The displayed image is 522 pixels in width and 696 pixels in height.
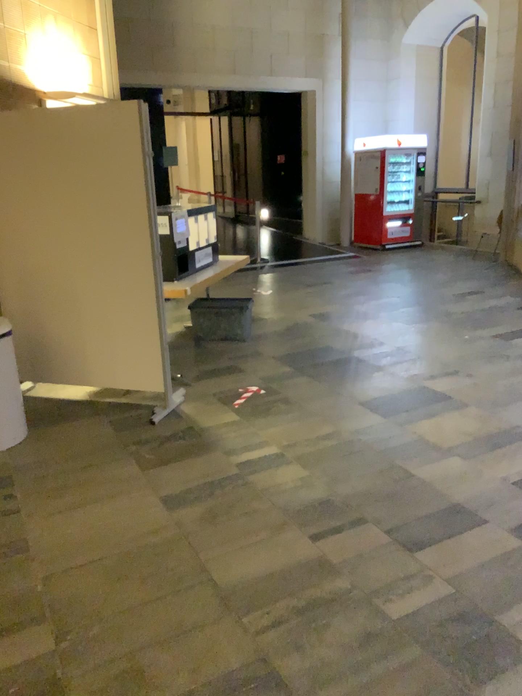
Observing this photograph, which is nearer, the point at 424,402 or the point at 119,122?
the point at 119,122

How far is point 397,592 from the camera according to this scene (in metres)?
2.14

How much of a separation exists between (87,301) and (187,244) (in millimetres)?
1166

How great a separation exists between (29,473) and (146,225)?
1574 millimetres

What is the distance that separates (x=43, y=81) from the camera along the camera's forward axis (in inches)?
184

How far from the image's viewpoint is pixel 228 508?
2736mm

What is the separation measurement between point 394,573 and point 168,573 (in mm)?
882

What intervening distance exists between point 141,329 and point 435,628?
2482mm

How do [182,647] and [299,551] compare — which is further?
[299,551]

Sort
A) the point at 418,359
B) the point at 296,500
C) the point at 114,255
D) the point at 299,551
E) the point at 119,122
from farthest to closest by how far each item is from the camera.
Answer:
the point at 418,359 → the point at 114,255 → the point at 119,122 → the point at 296,500 → the point at 299,551

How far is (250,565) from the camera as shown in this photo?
2.33 meters

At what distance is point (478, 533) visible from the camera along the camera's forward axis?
2461mm

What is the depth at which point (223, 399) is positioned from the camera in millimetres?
4031

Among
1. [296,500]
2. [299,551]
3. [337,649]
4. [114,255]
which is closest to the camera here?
[337,649]

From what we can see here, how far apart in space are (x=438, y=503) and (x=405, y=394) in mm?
1362

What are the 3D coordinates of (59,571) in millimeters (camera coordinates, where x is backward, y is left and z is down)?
(-2334, 803, 926)

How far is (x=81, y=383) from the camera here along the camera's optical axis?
4059mm

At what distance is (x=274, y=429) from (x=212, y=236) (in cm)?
202

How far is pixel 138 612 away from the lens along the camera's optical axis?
6.90ft

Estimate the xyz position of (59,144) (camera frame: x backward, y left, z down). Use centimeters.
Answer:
(-360, 124, -122)

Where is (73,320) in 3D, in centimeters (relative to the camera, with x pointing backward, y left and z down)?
(-393, 126, -13)

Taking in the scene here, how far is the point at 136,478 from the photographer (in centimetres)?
303

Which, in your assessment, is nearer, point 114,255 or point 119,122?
point 119,122
